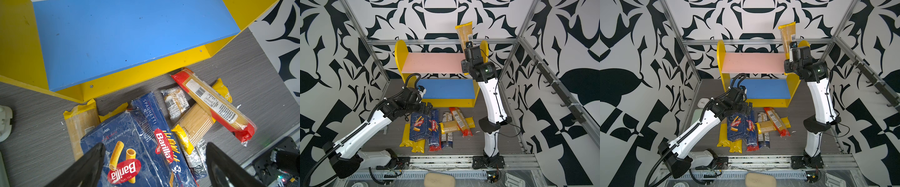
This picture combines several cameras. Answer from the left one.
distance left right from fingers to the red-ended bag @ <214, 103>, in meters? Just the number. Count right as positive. +0.184
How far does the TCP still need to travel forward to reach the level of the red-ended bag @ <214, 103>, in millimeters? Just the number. 199
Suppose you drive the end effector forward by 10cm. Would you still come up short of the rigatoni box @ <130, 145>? no
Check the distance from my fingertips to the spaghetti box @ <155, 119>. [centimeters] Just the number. 19.5
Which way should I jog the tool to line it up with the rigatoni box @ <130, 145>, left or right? left
